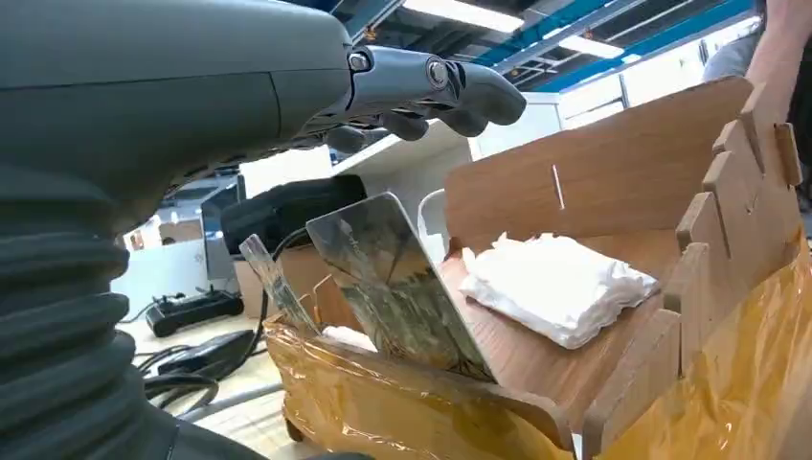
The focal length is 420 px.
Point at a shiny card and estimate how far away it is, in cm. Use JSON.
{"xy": [397, 282], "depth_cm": 10.1}
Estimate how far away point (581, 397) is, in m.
0.127
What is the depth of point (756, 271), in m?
0.121
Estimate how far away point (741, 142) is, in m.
0.131
